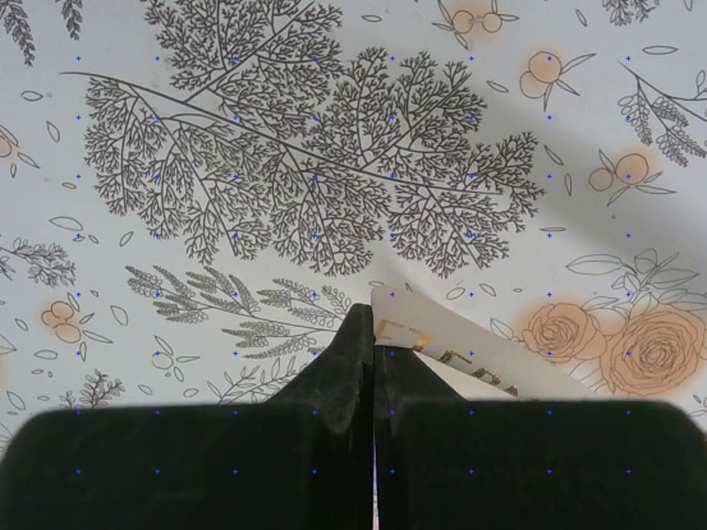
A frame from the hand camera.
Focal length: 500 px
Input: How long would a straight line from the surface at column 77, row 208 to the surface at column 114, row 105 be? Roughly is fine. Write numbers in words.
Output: four centimetres
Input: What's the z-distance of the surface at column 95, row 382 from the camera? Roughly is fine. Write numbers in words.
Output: twenty-one centimetres
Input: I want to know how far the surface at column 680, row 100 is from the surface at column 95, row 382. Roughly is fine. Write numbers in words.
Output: twenty-four centimetres
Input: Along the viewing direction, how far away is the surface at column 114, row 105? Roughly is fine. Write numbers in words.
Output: seventeen centimetres
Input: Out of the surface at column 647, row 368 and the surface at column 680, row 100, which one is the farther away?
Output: the surface at column 647, row 368
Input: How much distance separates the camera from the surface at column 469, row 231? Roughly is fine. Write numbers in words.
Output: eighteen centimetres
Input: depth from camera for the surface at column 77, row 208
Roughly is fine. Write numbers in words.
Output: eighteen centimetres
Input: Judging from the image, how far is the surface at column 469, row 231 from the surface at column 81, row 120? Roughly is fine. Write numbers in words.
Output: fourteen centimetres
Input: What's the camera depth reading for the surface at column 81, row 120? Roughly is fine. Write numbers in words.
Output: seventeen centimetres
